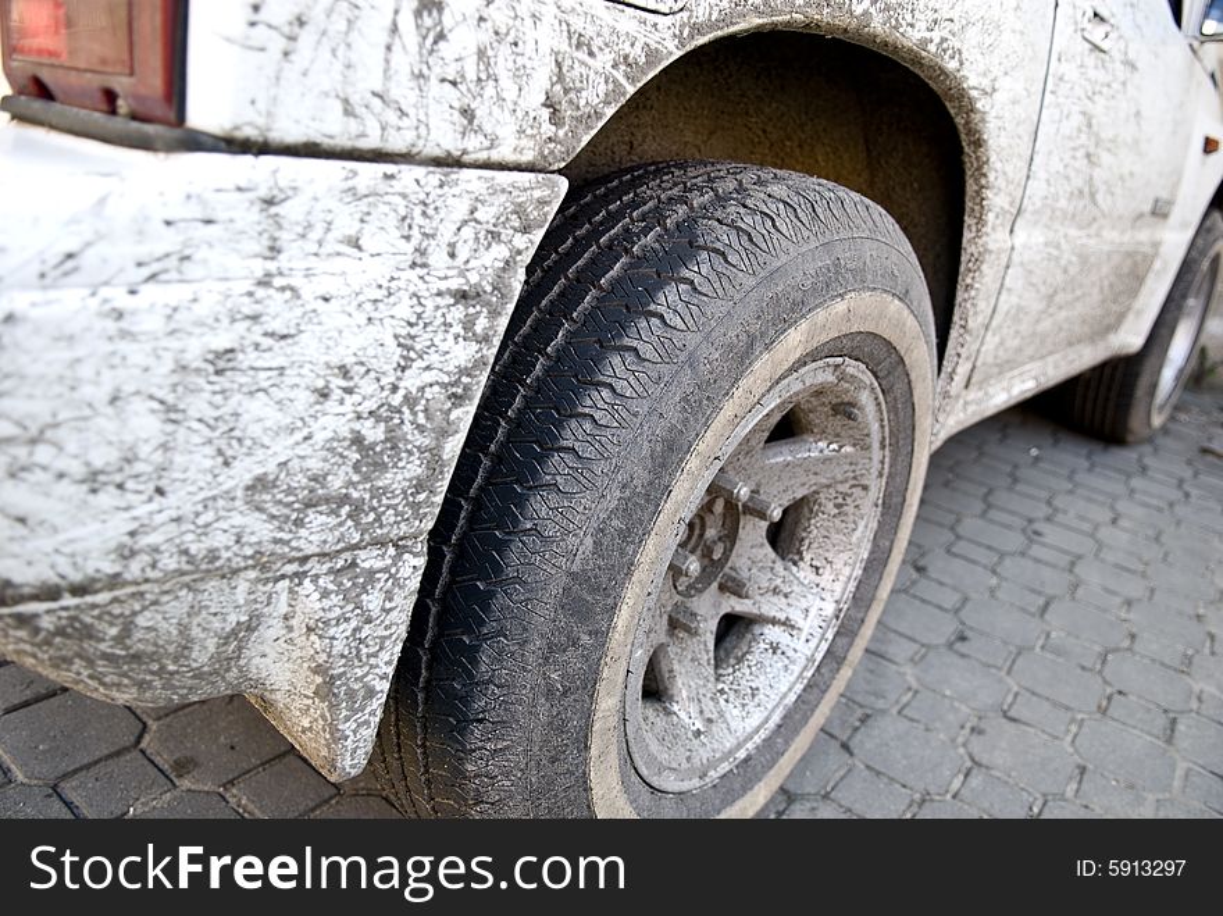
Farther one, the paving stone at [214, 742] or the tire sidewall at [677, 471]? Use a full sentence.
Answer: Between the paving stone at [214, 742] and the tire sidewall at [677, 471], the one lying at greater depth is the paving stone.
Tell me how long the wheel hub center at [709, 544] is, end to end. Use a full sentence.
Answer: At its longest, the wheel hub center at [709, 544] measures roughly 0.4 ft.
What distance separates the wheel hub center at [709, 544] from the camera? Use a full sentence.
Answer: The distance between the lens and the wheel hub center at [709, 544] is 4.5 ft.
